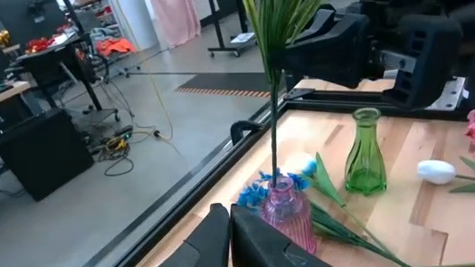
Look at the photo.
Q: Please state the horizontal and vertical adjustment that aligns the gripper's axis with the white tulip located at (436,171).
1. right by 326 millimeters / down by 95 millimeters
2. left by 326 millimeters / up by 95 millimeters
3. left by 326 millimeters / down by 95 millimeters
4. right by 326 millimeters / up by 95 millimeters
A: 1.
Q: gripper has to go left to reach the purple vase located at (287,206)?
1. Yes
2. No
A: 2.
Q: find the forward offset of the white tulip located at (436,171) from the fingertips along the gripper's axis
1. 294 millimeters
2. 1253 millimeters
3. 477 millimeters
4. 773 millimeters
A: 1.
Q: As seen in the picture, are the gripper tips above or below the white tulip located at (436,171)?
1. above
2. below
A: 2.
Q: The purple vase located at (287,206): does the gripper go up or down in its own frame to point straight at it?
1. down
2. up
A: 1.
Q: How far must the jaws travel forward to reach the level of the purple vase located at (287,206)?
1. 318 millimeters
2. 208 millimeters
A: 2.
